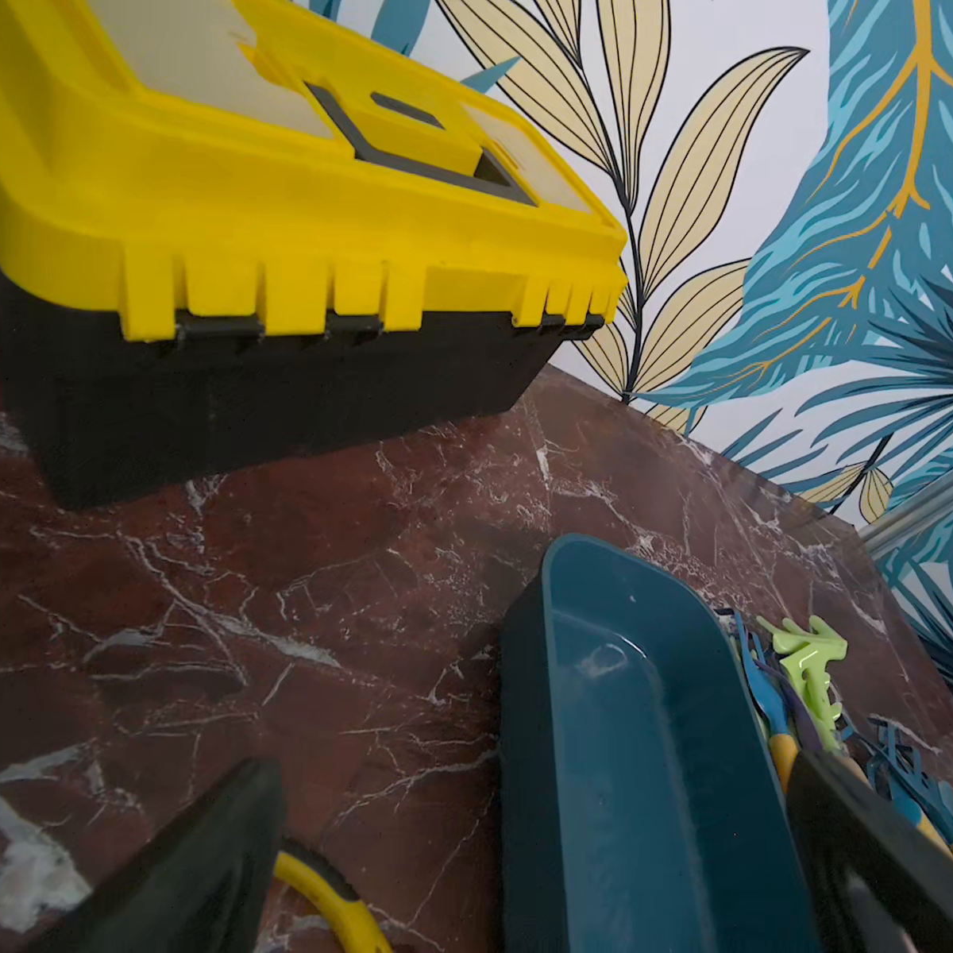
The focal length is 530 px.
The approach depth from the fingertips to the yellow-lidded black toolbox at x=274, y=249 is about 13.9 centimeters.
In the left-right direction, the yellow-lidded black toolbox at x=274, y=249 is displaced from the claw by 9.2 centimeters to the left.
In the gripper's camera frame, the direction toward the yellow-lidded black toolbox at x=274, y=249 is up.
